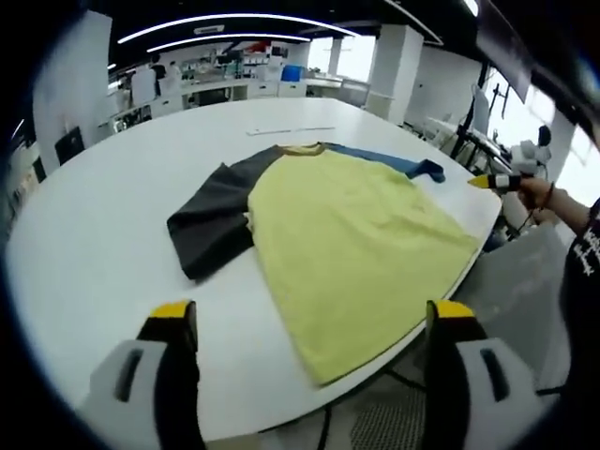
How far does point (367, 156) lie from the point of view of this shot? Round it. Approximately 48 cm.
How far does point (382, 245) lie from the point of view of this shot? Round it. Approximately 27 cm.
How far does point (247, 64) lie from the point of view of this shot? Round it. Approximately 417 cm.
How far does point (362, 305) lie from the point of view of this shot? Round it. Approximately 20 cm.
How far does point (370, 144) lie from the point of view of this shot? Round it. Approximately 57 cm.
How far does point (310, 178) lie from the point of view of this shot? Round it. Approximately 36 cm.
